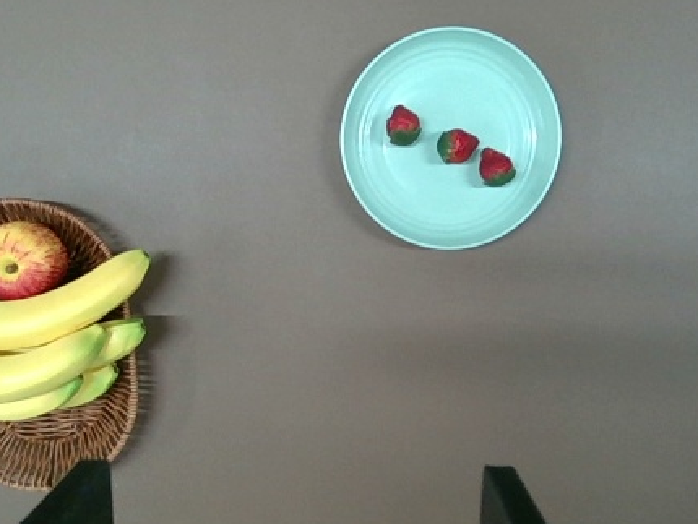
Q1. For this image, determine the depth of point (x=627, y=140).
A1. around 59.2 cm

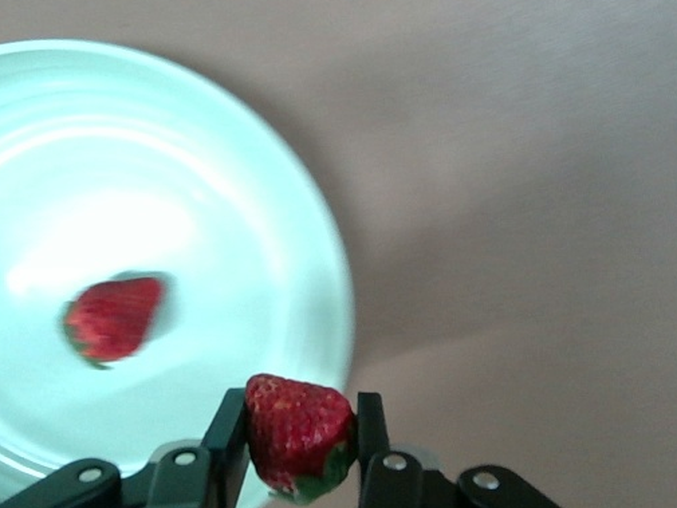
Q2. For this image, determine the depth of point (x=405, y=259).
A2. around 21.8 cm

